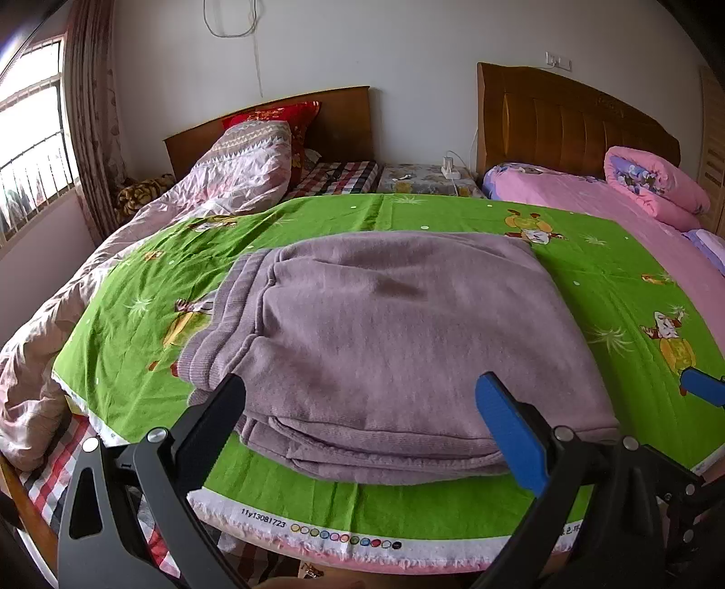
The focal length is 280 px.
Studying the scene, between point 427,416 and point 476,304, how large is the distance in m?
0.11

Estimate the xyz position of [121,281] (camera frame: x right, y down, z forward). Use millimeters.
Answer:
(-443, -33, 375)

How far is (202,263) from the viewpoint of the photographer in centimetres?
39.8

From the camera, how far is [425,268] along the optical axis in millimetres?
247

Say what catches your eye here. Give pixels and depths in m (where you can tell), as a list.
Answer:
- pink-patterned quilt [227,181]: 1.161 m
- rolled pink quilt [653,190]
- mauve pants [399,335]: 0.185 m
- green cartoon sheet [150,290]: 0.352 m
- pink bed [635,218]
- charger [449,172]: 1.332 m

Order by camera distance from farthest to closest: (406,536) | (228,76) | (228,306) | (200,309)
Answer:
(228,76) → (200,309) → (228,306) → (406,536)

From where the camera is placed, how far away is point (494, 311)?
0.21m

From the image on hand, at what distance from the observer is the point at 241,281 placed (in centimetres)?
24.2

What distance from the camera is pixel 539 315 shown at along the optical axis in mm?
201

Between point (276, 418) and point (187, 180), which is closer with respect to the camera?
point (276, 418)

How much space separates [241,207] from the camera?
36.88 inches

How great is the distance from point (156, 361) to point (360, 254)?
0.876 feet

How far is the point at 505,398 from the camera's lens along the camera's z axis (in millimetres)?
86

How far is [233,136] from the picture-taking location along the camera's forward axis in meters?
1.22

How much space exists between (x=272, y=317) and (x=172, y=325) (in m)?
0.20

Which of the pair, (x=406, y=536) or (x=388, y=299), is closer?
(x=406, y=536)

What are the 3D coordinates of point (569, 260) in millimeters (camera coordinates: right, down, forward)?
(323, -60, 346)

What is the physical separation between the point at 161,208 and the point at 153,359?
4.210 feet
